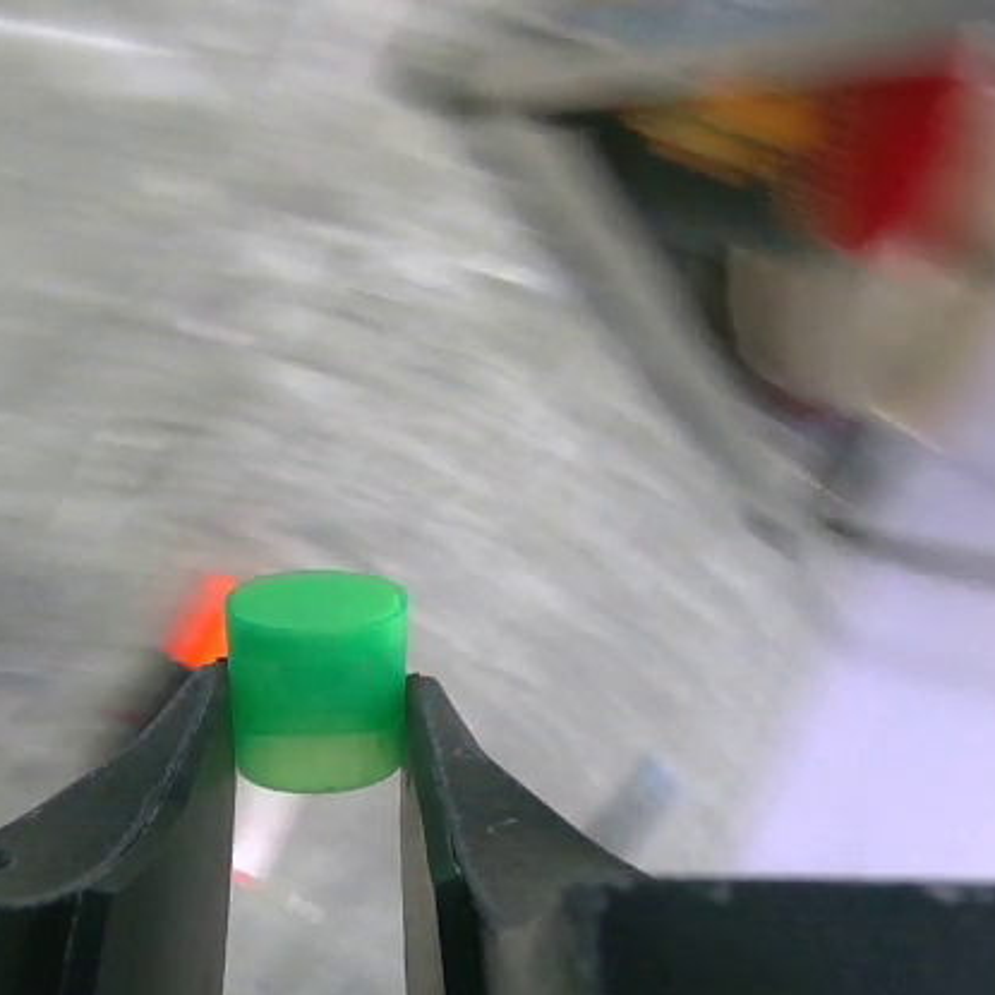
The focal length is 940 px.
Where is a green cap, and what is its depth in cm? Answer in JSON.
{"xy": [317, 636], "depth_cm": 12.7}
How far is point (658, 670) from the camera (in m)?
0.551
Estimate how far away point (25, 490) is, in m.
0.273
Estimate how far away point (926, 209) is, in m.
0.319
